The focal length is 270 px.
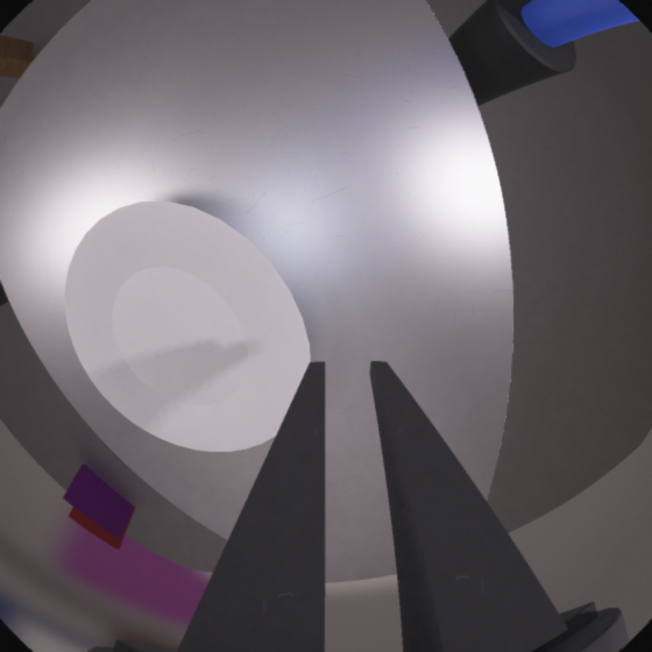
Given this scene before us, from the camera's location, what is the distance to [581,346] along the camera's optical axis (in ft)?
3.338

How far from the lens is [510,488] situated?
168.5 cm

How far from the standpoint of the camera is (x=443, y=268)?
186 millimetres

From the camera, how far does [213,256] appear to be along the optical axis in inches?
6.61

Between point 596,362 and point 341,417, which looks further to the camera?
point 596,362

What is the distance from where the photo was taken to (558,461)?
1.591 meters

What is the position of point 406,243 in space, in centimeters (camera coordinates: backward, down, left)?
(-17.8, -5.7, -5.6)

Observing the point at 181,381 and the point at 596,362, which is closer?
the point at 181,381

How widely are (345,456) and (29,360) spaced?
7.106 ft

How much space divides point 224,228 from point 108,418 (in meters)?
0.313

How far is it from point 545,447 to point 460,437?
204.0 cm

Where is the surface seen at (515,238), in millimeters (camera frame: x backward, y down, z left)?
(-789, -319, -688)

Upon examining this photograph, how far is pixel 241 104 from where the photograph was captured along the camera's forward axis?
0.131 metres

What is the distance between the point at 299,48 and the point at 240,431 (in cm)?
31.9

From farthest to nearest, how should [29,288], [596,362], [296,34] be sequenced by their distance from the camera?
[596,362] > [29,288] > [296,34]

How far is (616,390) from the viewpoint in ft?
4.056

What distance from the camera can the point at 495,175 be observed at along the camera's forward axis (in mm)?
152
